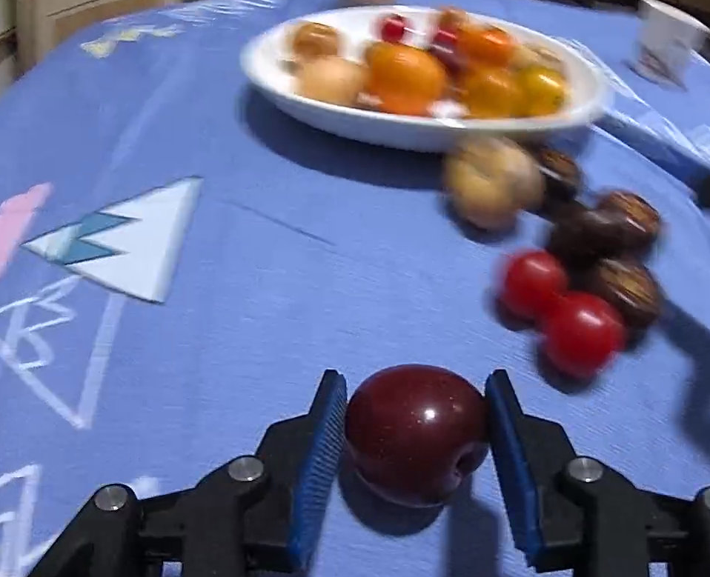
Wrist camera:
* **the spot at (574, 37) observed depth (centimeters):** 43.9
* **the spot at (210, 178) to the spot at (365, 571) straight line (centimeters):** 20.7
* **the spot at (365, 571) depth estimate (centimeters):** 11.5
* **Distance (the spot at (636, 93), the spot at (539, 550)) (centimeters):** 42.4
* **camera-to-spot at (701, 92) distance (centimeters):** 36.1
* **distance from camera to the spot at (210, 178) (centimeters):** 24.0
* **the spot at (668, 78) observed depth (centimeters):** 35.5
